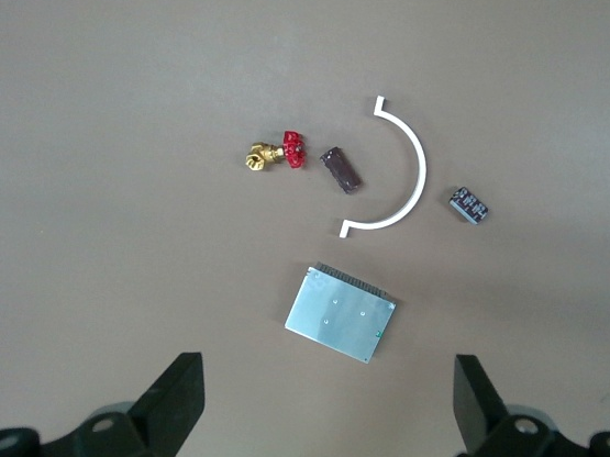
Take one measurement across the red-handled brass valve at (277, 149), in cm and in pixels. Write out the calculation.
Actual size ≈ 7.4 cm
Opposite edges: (250, 151), (304, 148)
Apparent size = √((304 − 250)² + (151 − 148)²) = 54 px
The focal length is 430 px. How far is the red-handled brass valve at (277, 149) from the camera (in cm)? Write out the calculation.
Distance = focal length × actual size ÷ apparent size = 430 × 7.4 ÷ 54 = 58.9 cm
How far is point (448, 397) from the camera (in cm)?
64.3
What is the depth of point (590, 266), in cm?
59.7
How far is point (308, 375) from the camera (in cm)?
65.3
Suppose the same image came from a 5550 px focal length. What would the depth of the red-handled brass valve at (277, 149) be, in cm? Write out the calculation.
Distance = focal length × actual size ÷ apparent size = 5550 × 7.4 ÷ 54 = 760.6 cm
